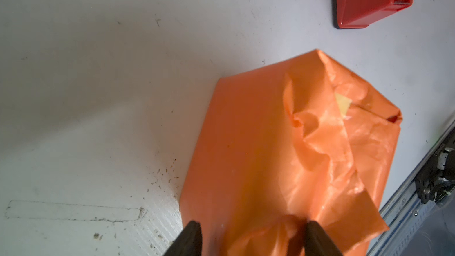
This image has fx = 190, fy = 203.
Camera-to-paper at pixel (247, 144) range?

0.099 m

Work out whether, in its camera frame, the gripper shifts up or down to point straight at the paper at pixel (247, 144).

up

